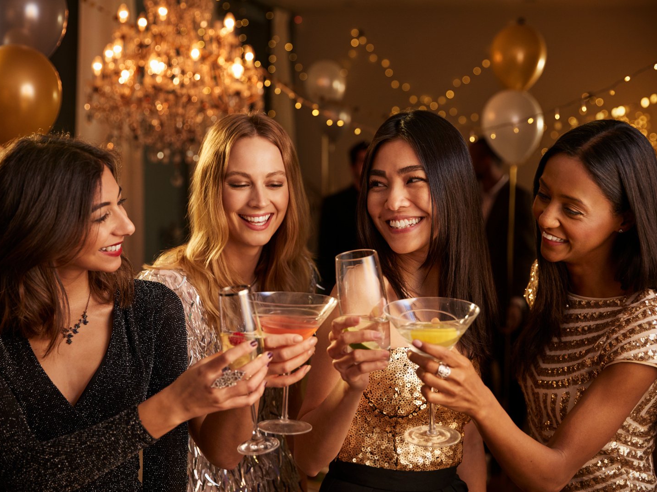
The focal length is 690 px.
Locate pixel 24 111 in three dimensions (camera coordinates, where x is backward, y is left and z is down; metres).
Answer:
(-3.54, 1.56, -0.69)

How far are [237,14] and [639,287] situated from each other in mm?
7852

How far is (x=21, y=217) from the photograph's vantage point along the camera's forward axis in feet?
5.49

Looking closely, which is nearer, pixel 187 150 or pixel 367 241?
pixel 367 241

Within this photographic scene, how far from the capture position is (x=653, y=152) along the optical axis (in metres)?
1.97

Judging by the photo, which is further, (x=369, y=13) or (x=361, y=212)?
(x=369, y=13)

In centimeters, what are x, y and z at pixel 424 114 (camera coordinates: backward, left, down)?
(-211, -29, -40)

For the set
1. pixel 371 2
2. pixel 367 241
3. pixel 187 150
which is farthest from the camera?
pixel 371 2

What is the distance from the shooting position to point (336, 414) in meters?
1.80

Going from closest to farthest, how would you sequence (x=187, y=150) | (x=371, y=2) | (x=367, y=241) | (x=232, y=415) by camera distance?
(x=232, y=415) < (x=367, y=241) < (x=187, y=150) < (x=371, y=2)

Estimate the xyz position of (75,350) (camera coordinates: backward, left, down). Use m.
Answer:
(-1.85, 0.68, 0.28)

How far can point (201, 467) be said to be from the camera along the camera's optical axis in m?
2.29

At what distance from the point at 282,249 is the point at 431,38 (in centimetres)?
780

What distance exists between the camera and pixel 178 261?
2.47 meters

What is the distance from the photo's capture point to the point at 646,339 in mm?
1832

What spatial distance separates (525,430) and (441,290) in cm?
367

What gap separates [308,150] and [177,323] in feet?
27.2

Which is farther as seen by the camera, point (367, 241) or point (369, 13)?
point (369, 13)

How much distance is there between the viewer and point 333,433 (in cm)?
181

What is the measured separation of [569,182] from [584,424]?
654 mm

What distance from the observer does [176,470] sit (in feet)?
6.35

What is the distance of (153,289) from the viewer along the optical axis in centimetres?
205

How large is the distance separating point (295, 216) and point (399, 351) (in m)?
0.75
